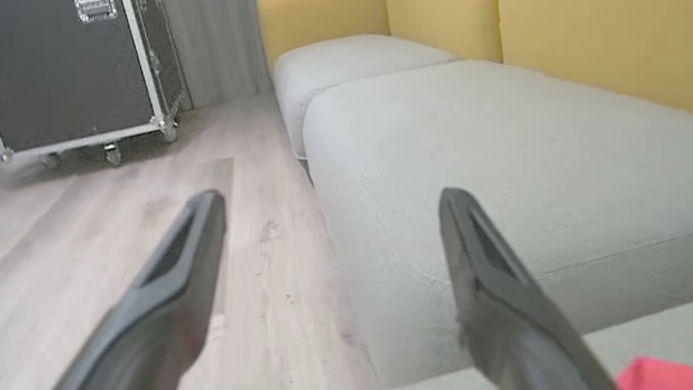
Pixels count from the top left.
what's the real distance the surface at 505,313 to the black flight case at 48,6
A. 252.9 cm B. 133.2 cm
A
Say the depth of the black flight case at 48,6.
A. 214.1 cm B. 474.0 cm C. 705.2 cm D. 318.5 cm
A
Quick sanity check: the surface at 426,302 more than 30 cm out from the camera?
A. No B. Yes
B
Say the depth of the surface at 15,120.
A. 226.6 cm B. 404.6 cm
A
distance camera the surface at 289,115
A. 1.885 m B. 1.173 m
A
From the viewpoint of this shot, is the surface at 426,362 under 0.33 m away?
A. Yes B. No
B
